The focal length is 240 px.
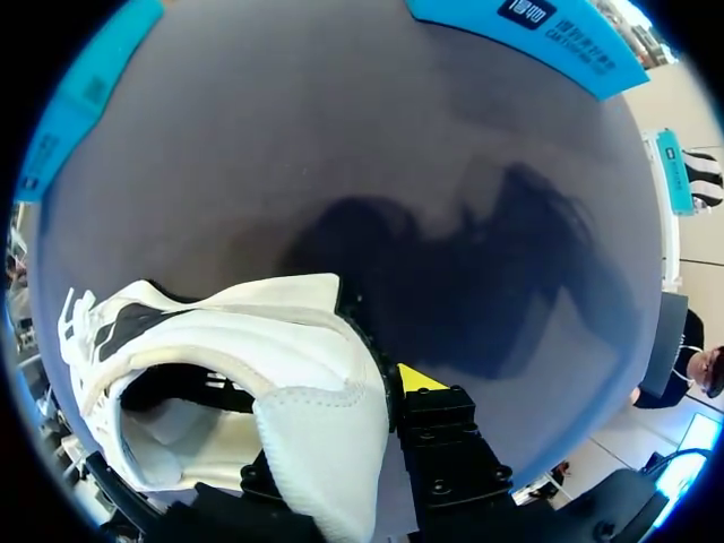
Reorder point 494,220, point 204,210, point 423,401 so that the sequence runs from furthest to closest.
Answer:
point 494,220
point 204,210
point 423,401

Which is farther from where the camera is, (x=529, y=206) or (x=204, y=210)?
(x=529, y=206)

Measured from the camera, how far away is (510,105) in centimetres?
15.3

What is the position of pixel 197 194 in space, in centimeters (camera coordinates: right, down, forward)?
(-12.7, -5.9, 12.5)

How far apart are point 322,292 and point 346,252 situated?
1.58 inches

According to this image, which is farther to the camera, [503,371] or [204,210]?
[503,371]

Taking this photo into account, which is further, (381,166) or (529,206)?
(529,206)

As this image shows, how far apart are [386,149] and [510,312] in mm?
154

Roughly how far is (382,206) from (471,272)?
3.01 inches

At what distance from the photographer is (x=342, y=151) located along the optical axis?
138 millimetres

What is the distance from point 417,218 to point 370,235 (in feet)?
0.109

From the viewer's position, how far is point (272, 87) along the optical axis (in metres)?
0.124

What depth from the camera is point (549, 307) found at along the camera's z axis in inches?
6.96

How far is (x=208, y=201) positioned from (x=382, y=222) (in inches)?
4.80

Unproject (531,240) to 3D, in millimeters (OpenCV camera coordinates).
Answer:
(127, -31, 167)

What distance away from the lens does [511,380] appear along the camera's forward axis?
7.00 inches

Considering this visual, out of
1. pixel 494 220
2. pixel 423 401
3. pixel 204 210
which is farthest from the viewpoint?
pixel 494 220

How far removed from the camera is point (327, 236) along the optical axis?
14.3 cm

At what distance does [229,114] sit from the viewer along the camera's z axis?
12.1 cm

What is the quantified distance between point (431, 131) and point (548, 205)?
4.84 inches

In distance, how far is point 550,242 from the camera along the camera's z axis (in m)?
0.171

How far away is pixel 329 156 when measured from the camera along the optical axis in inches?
5.42

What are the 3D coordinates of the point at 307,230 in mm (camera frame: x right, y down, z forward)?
(-44, -30, 141)
